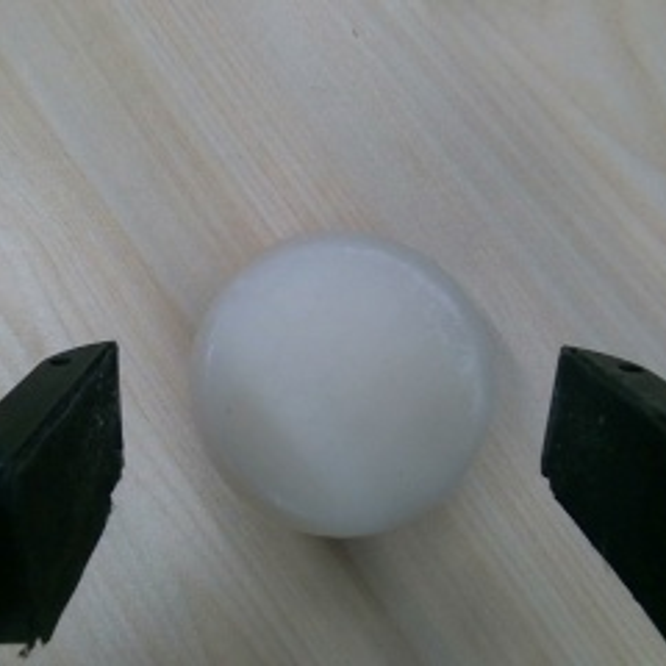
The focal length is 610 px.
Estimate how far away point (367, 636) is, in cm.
15.4
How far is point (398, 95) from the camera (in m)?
0.161
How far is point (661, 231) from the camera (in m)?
0.160
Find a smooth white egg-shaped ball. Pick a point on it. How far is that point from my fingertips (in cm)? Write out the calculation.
Where the fingertips would meet: pixel (321, 367), depth ~ 11.2 cm
Smooth white egg-shaped ball: pixel (342, 356), depth ~ 12.3 cm
Ahead = object depth - fingertip depth = 12.3 - 11.2 = 1.1 cm
Right of the fingertips ~ 0.5 cm
Down from the fingertips ~ -0.2 cm
Straight-line distance = sqrt(ahead**2 + right**2 + down**2) = sqrt(1.1**2 + 0.5**2 + (-0.2)**2) = 1.2 cm
